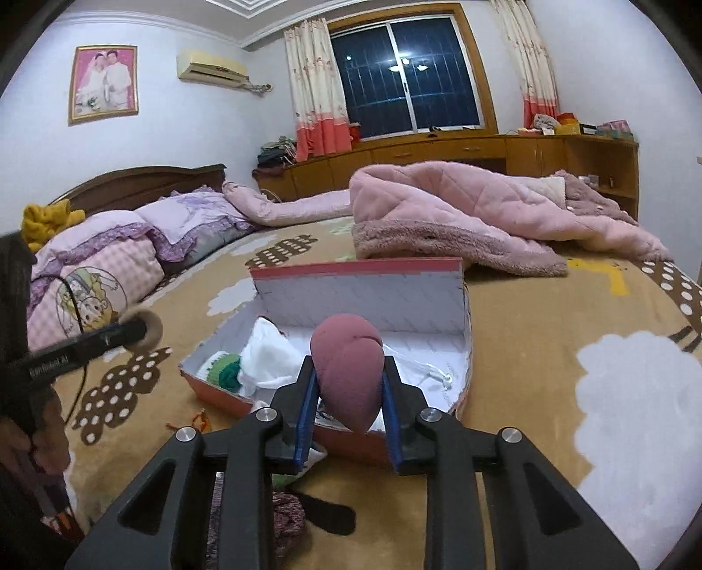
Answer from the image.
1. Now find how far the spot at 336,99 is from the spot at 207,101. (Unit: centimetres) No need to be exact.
It's about 120 cm.
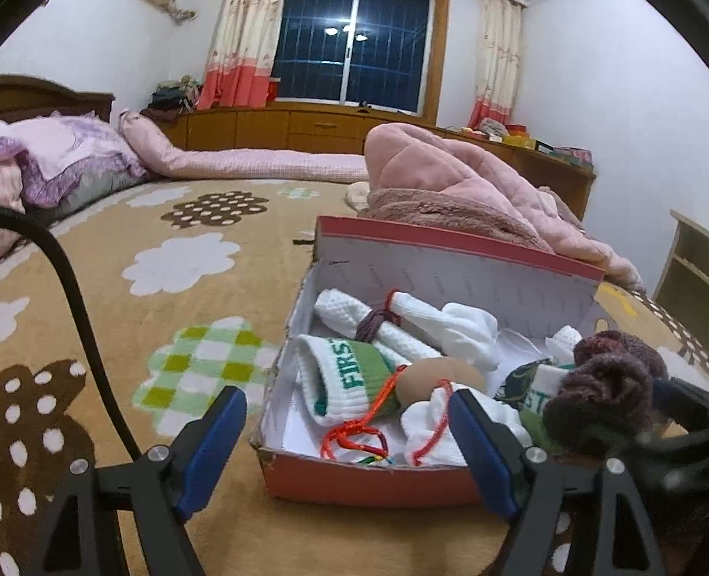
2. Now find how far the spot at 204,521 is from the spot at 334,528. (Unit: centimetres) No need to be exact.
It's about 6 cm.
